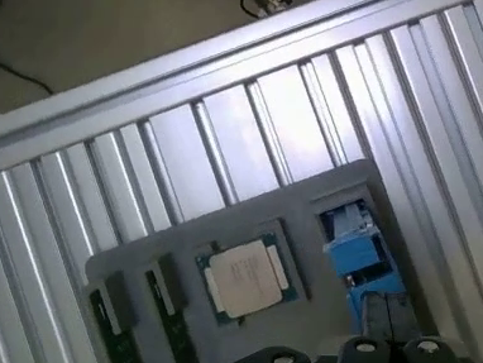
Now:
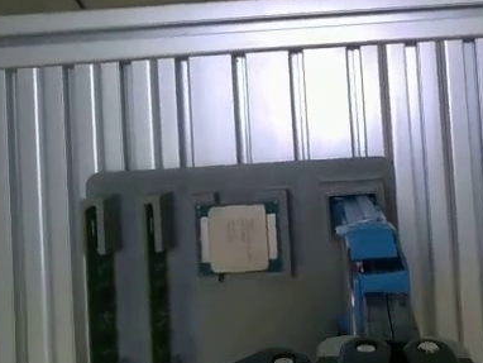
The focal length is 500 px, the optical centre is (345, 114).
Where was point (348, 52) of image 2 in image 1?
[301, 68]
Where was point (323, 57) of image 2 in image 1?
[278, 80]
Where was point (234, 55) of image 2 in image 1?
[192, 102]
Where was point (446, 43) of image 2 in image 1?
[393, 32]
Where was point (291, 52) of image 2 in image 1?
[246, 84]
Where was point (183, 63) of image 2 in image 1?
[146, 125]
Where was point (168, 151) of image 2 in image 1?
[156, 213]
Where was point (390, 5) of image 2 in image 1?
[328, 11]
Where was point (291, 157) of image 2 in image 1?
[275, 185]
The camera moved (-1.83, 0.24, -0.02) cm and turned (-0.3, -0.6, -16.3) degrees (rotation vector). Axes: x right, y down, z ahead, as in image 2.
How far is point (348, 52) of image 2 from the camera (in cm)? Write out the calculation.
In image 1: (301, 68)
Lens distortion: small
Corrected for the turn = (301, 68) rotated by (0.3, 0.6, 16.3) degrees = (321, 56)
Parallax in x = 321 - 348 = -27 px
Pixels from centre = 321 - 345 = -24 px
Depth = (focal length * move right - pixels from centre * move ahead) / parallax = (500 * (-1.83) - (-24) * (-0.02)) / (-27) = (-915 - 0.48) / (-27) = -915.48 / (-27) = 33.9 cm
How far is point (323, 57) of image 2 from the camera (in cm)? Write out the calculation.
In image 1: (278, 80)
Lens distortion: small
Corrected for the turn = (278, 80) rotated by (0.3, 0.6, 16.3) degrees = (296, 61)
Parallax in x = 296 - 323 = -27 px
Pixels from centre = 296 - 345 = -49 px
Depth = (focal length * move right - pixels from centre * move ahead) / parallax = (500 * (-1.83) - (-49) * (-0.02)) / (-27) = (-915 - 0.98) / (-27) = -915.98 / (-27) = 33.9 cm
